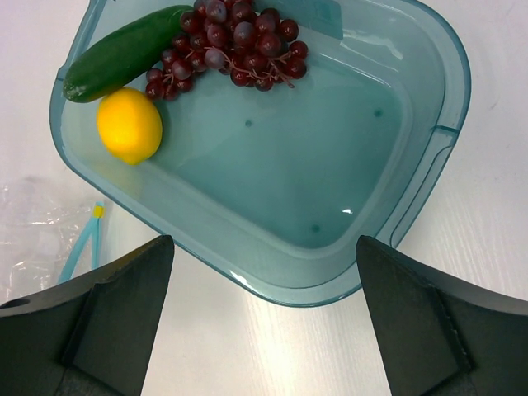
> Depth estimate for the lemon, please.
~33.6 centimetres
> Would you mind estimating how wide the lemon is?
~6.6 centimetres
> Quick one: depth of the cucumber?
~33.1 centimetres
